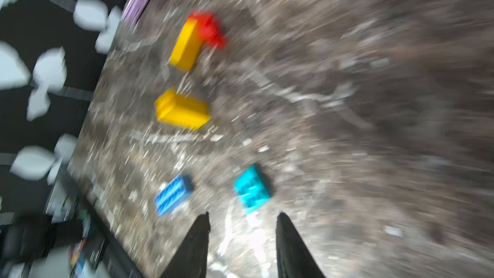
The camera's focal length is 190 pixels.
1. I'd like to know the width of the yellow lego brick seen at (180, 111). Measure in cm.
4.4 centimetres.
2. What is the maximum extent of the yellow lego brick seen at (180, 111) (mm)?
85 millimetres.
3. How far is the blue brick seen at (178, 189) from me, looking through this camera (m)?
0.308 metres.
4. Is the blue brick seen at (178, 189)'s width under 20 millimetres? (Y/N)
N.
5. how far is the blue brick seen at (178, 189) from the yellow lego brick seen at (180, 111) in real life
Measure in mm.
118 millimetres.
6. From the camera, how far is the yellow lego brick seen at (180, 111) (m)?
0.285 metres.
